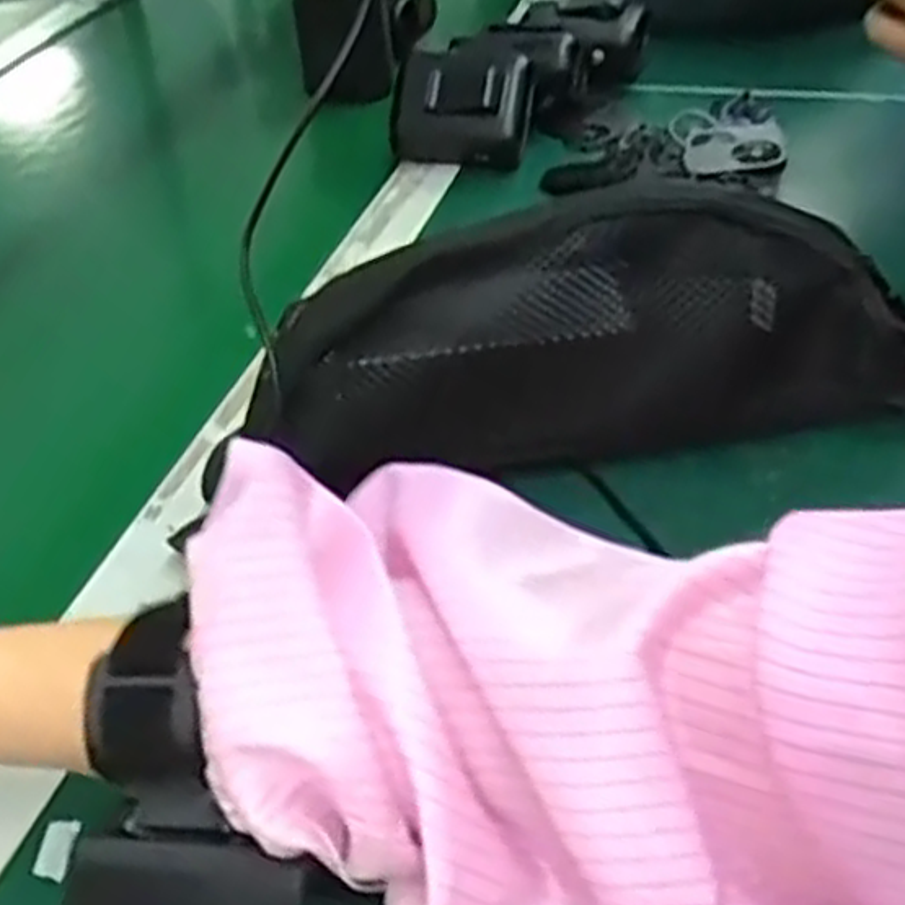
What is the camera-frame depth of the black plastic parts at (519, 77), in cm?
73.0
